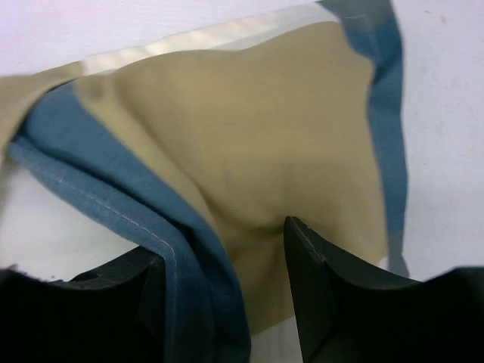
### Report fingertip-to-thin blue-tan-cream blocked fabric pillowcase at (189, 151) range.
47 millimetres

